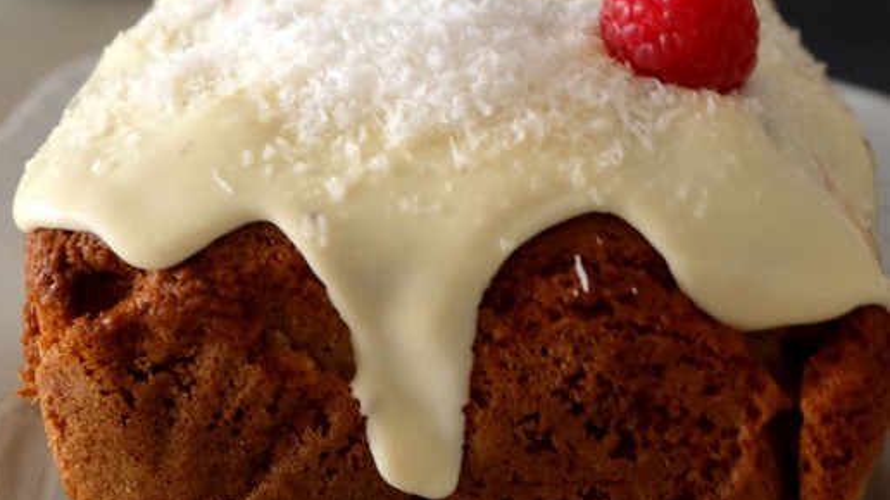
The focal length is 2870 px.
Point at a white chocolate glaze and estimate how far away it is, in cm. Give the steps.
Location: (452, 131)
Endpoints: (71, 104), (870, 175)
Size in the image = √((870 − 71)² + (175 − 104)²) = 802 px
Actual size ≈ 11.5 cm
Distance from the camera = focal length × actual size ÷ size in the image = 2870 × 11.5 ÷ 802 = 41.2 cm
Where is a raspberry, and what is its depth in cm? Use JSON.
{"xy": [683, 12], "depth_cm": 41.7}
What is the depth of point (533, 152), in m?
0.405
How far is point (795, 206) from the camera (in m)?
0.405
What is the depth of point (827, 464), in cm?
40.2
